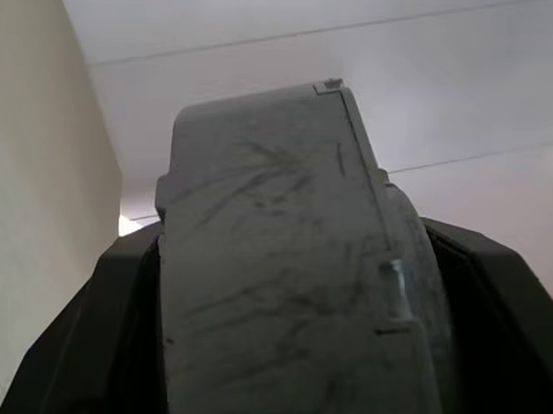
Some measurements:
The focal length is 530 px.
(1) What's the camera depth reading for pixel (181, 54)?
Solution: approx. 77.8 centimetres
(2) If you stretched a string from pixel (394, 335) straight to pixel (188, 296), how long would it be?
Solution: approx. 2.7 centimetres
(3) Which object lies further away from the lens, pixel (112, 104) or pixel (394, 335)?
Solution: pixel (112, 104)
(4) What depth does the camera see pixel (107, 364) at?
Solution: approx. 6.1 centimetres
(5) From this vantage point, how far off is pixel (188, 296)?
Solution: approx. 7.0 centimetres
